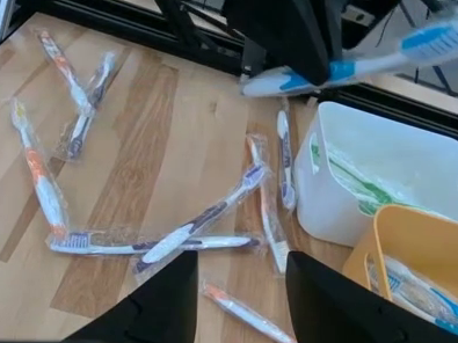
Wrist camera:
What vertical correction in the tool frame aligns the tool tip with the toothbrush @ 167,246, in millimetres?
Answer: down by 93 millimeters
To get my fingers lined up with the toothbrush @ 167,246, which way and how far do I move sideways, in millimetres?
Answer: left by 45 millimeters
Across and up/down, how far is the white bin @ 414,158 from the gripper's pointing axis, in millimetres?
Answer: right by 242 millimeters, then down by 55 millimeters
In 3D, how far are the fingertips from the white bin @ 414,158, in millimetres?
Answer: 430 millimeters
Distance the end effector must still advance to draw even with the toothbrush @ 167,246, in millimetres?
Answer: 192 millimeters
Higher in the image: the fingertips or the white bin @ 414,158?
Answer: the white bin @ 414,158
